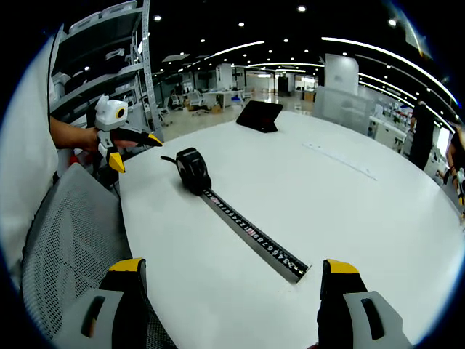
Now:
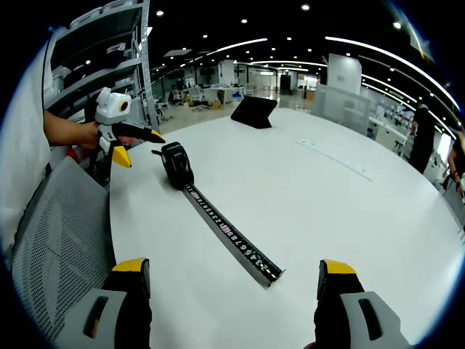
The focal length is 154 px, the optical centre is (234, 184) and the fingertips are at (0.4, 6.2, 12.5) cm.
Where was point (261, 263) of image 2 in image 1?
[288, 261]
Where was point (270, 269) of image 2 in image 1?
[297, 266]
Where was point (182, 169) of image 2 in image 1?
[200, 174]
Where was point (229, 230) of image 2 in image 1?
[255, 233]
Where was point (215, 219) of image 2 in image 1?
[239, 223]
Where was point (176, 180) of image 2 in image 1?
[191, 186]
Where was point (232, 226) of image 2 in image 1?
[256, 229]
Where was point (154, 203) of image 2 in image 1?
[170, 209]
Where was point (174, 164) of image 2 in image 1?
[192, 170]
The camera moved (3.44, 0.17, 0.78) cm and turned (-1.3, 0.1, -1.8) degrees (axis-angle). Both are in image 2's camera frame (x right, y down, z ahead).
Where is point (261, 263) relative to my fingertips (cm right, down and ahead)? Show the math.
Same point in image 1: (288, 261)
Lens distortion: too large to triangulate
Depth ~ 17.1 cm
Right of the camera ~ 3.3 cm
Down from the camera ~ 9.7 cm
From the fingertips = (right, down, depth) - fingertips = (3.3, 9.7, 17.1) - (0.4, 6.2, 12.5) = (2.9, 3.5, 4.6) cm
Between the fingers? no
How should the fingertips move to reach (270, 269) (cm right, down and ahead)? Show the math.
Same point in image 1: (297, 266)
Lens distortion: too large to triangulate
Depth ~ 16.4 cm
Right of the camera ~ 4.4 cm
Down from the camera ~ 10.3 cm
From the fingertips = (right, down, depth) - fingertips = (4.4, 10.3, 16.4) - (0.4, 6.2, 12.5) = (4.0, 4.1, 3.9) cm
Between the fingers? no
